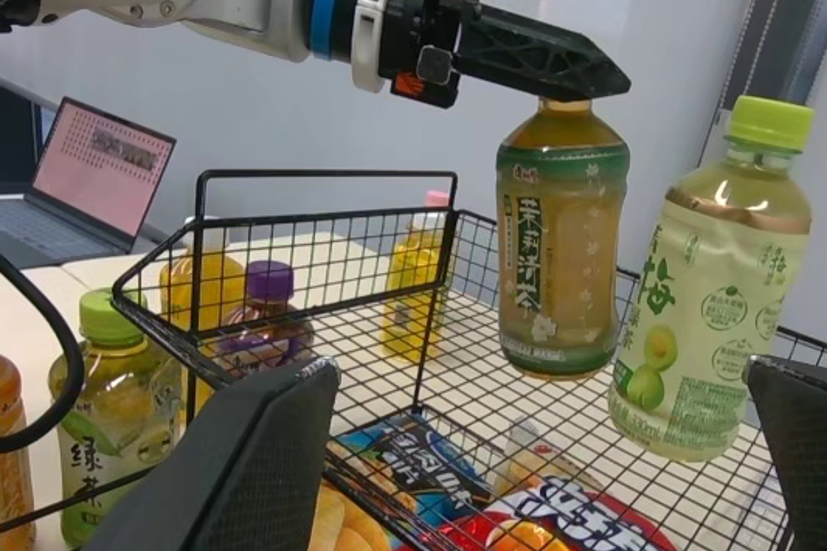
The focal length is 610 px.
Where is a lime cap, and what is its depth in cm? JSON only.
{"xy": [770, 123], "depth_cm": 21.9}
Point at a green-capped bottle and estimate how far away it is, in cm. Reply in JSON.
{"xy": [730, 242], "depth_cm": 22.4}
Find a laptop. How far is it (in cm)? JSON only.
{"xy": [101, 168], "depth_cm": 107.7}
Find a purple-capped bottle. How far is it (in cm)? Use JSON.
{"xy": [270, 346], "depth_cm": 36.9}
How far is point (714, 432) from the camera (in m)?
0.249
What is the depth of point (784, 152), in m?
0.222
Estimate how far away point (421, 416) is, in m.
0.432
